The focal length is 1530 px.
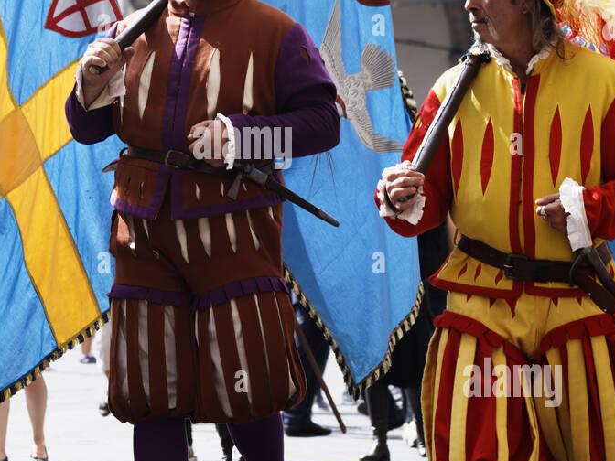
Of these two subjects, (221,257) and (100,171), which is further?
(100,171)

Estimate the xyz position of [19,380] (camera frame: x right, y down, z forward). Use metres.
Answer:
(-1.22, 0.64, 6.48)

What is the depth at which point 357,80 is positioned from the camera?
7413 mm

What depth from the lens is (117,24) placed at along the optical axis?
429 cm

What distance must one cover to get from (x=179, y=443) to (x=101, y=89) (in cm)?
97

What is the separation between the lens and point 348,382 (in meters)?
6.85

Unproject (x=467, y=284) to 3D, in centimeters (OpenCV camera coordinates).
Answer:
(40, 14, 388)

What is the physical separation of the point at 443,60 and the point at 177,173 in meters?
28.6

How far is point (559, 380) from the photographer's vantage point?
3807 mm

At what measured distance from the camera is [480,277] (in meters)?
3.88

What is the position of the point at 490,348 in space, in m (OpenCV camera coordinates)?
(0.45, 0.29, 3.78)

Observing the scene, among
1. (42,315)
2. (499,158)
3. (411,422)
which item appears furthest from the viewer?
(411,422)

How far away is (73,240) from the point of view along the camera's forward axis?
22.9 feet

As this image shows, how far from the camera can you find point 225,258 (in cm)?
405

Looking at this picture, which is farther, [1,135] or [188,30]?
[1,135]

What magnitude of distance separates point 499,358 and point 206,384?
0.78 m

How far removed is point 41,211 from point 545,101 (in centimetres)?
356

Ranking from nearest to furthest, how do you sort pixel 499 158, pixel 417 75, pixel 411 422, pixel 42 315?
pixel 499 158 → pixel 42 315 → pixel 411 422 → pixel 417 75

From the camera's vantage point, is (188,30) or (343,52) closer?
(188,30)

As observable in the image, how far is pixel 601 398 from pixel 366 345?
3.27 m

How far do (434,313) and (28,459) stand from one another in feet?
8.02

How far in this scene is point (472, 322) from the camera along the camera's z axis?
3.82 meters

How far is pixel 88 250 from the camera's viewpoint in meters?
6.96
